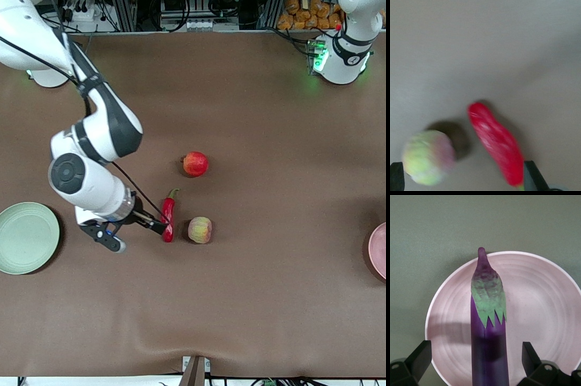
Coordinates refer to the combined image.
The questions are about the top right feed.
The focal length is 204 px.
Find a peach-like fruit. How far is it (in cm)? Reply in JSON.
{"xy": [427, 157], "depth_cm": 27.5}
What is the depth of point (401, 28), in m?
0.306
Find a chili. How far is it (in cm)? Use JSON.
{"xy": [497, 143], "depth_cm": 28.5}
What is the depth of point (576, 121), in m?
0.282
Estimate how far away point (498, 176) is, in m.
0.331
